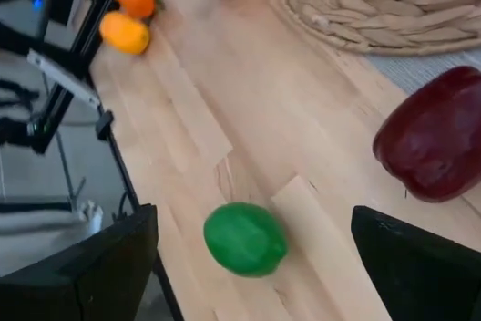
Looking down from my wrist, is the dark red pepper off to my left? no
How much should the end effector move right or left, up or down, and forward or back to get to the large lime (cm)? 0.0 to the left / 9.2 down / 13.3 forward
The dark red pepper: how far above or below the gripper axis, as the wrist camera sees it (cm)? 1.4 up
